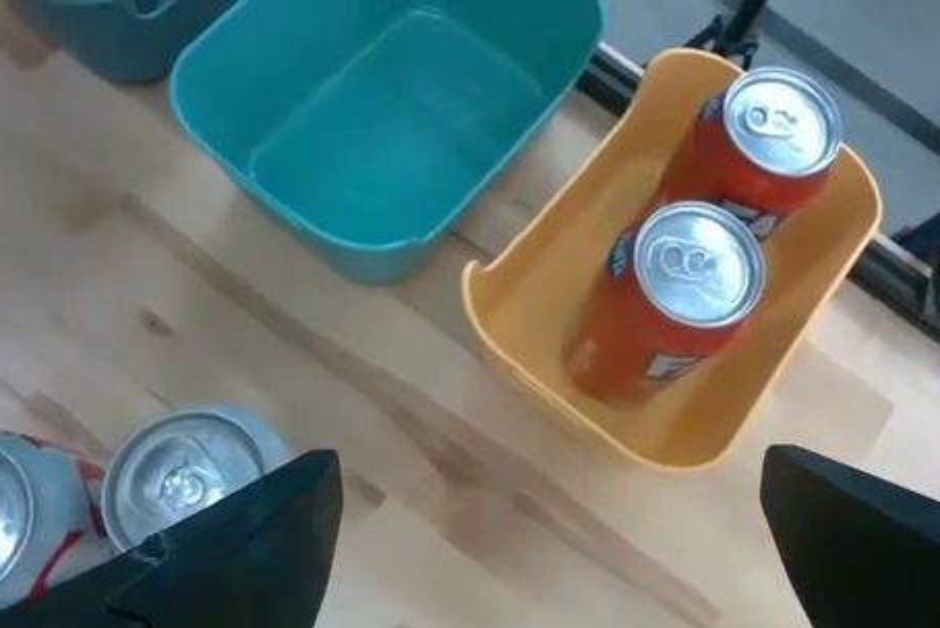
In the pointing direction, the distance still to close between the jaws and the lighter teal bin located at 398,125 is 34 cm.
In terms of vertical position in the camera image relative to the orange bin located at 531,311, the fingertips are further down.
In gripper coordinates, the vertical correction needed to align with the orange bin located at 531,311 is 5 cm down.
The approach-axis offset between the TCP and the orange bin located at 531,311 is 28 cm.
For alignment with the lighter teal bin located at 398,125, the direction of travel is left.
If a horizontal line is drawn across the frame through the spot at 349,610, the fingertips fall above it.
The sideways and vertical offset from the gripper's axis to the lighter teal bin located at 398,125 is 8 cm to the left and 5 cm up.
